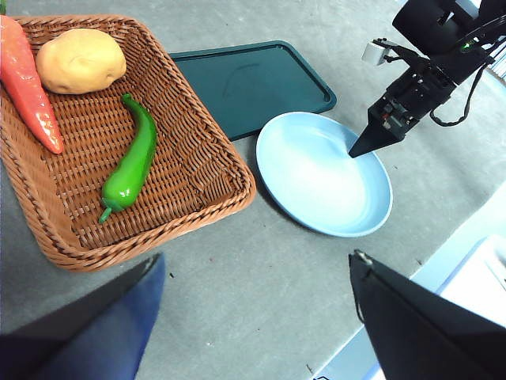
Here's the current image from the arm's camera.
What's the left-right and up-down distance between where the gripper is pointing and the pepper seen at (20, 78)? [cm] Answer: 22.4 to the left / 5.2 up
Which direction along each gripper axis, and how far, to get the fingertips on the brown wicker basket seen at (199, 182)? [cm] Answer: 6.6 to the left / 5.9 down / 26.0 forward
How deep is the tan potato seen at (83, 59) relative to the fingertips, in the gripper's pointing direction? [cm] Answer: 28.0
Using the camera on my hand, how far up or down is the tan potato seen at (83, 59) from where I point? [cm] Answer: 6.8 up
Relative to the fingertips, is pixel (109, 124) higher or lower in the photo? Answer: higher
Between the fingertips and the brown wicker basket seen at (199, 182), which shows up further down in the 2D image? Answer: the fingertips
